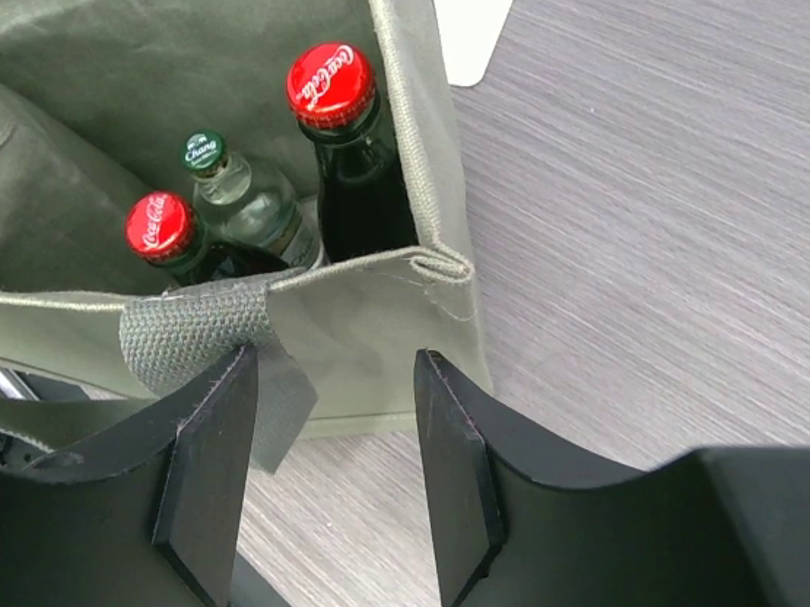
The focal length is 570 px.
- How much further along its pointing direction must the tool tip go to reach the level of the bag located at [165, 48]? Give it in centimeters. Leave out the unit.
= 20.8
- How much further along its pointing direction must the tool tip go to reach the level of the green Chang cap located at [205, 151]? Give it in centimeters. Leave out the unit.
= 18.2
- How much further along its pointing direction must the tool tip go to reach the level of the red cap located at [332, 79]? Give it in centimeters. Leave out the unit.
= 7.6
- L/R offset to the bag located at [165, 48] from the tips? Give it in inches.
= 3.6 to the left
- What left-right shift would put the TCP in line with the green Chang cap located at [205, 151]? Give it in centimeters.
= 7.5 to the left
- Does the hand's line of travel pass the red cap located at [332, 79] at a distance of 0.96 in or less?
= no
